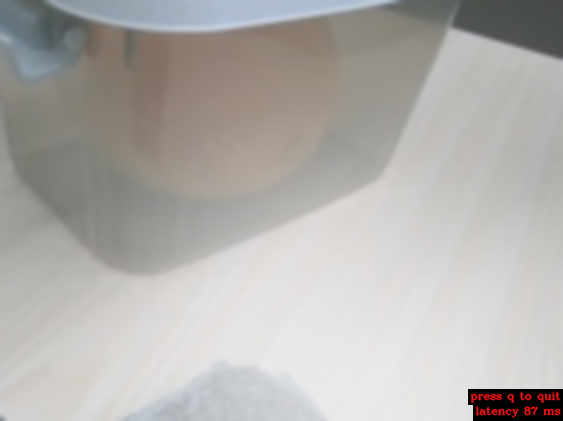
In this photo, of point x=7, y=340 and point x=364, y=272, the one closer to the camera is point x=7, y=340.
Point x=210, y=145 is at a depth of 26.1 cm.
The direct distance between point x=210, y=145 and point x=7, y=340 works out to 11.2 cm.
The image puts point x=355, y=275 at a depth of 31.2 cm.
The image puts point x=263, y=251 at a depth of 31.6 cm.
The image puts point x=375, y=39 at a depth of 29.7 cm.
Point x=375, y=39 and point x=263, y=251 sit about 11.1 cm from each other.
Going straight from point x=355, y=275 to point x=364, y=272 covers 0.6 cm.
